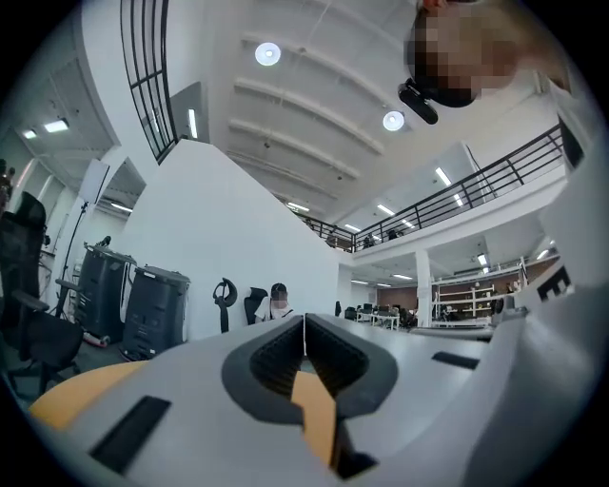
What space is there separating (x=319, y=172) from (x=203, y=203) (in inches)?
245.68

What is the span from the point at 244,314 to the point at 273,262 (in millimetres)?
999

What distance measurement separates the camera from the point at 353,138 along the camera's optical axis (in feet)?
16.785

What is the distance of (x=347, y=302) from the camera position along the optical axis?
254.37 inches

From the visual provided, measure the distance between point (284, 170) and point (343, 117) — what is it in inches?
152.12

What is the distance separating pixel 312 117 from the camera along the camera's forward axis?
14.691 feet

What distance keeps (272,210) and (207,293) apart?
75.13 inches

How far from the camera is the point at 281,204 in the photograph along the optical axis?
299.1cm

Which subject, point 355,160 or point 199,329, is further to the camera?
point 355,160

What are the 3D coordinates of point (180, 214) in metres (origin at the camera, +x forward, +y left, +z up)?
(1.978, 2.143, 0.475)

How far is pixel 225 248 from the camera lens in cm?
219.5

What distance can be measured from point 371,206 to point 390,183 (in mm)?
2245

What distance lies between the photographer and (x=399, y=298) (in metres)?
7.588

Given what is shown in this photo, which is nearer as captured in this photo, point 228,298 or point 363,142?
point 228,298

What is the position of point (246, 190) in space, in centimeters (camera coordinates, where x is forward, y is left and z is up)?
(269.8, 118.4, 104.6)

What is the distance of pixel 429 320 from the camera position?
237.5 centimetres

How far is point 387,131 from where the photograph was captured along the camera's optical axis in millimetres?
4476

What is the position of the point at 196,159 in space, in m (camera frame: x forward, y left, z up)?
(2.348, 2.301, 1.756)

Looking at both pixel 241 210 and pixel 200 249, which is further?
pixel 241 210

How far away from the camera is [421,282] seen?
290.5 centimetres

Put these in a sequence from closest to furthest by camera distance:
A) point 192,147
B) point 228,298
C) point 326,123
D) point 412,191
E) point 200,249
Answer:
1. point 228,298
2. point 200,249
3. point 192,147
4. point 326,123
5. point 412,191

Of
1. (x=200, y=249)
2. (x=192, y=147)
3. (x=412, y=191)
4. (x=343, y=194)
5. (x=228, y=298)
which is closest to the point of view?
(x=228, y=298)

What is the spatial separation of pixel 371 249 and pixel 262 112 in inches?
265.59
